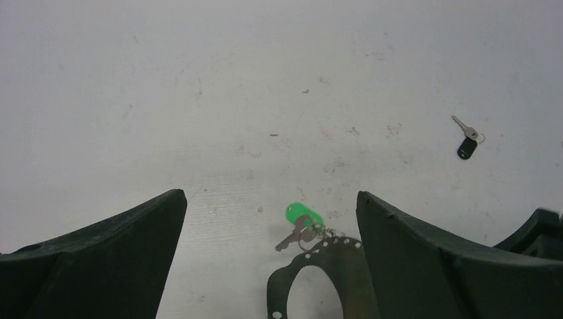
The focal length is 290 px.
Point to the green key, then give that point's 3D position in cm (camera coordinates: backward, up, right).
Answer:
(300, 211), at (-38.8, -6.5, 2.8)

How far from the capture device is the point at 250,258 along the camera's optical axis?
1.179 ft

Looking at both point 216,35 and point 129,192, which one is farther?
point 216,35

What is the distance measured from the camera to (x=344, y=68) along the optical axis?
479 millimetres

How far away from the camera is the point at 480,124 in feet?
1.600

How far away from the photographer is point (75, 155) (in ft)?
1.195

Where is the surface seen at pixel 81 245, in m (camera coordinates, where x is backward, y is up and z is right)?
(-0.076, -0.022, -0.053)

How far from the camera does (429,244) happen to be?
0.260 ft

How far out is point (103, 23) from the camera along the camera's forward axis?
1.414 ft

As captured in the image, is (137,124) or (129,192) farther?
(137,124)

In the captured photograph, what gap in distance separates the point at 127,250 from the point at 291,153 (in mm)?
329

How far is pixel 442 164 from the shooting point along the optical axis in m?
0.450

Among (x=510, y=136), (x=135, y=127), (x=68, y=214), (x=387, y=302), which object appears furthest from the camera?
(x=510, y=136)

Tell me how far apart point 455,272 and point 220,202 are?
33.3cm

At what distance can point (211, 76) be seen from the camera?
43.2 centimetres

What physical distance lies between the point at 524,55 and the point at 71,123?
0.799 m

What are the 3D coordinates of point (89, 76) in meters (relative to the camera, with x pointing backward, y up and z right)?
(-0.401, 0.123, -0.268)

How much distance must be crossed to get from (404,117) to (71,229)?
49.3 cm
